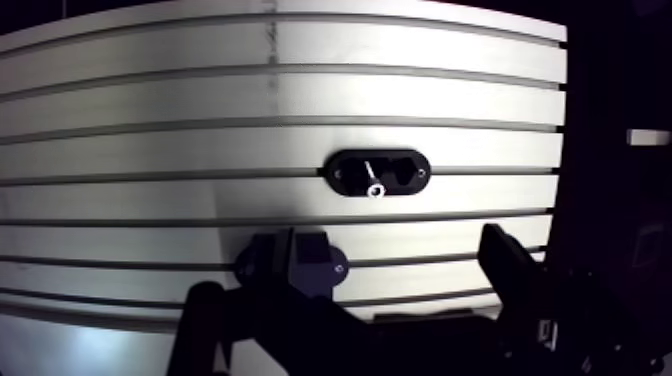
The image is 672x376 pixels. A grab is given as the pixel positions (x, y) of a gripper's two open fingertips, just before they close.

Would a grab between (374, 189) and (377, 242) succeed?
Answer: No

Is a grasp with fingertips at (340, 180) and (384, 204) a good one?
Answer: Yes

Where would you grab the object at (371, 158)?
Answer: [[369, 144], [400, 205]]

